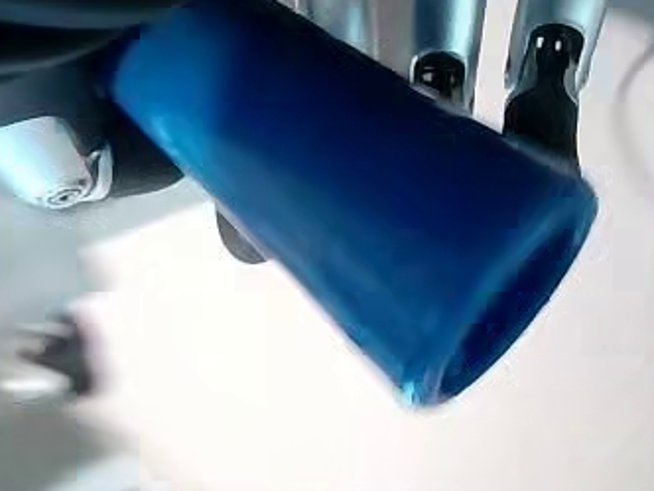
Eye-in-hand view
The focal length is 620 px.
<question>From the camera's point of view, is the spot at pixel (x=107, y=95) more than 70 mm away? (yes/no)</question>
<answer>yes</answer>
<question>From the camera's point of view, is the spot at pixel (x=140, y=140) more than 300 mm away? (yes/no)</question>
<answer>no</answer>
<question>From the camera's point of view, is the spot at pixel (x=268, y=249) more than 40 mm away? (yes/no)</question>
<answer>yes</answer>
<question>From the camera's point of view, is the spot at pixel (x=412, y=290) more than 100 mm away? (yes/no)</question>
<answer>no</answer>
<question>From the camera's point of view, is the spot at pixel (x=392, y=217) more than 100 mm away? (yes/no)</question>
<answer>no</answer>
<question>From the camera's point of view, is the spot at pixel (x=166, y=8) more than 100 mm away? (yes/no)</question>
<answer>no</answer>
